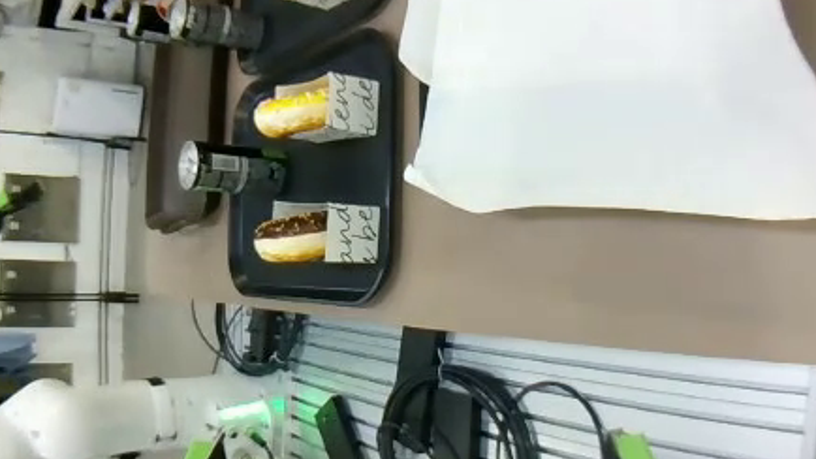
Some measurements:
I need the length of the black can at (x=211, y=168).
Estimated 0.122m.

Is the width of the black can at (x=211, y=168) above 0.08m? True or false?
false

